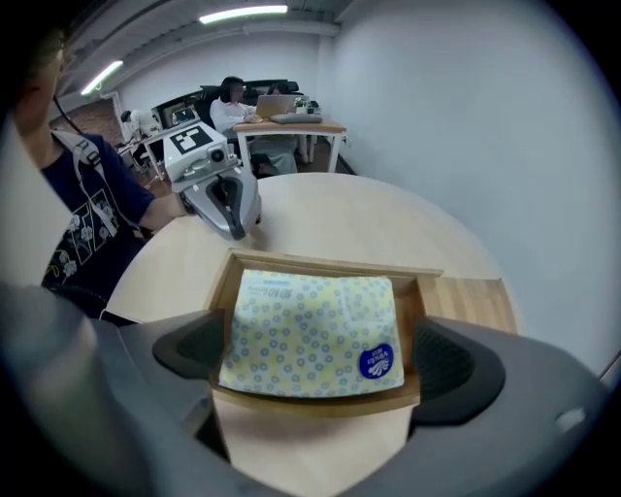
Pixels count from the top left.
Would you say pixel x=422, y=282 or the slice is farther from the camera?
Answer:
not found
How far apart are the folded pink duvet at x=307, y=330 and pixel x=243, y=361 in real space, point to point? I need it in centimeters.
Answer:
folded pink duvet not found
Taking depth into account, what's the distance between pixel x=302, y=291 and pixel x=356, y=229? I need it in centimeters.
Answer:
19.9 cm
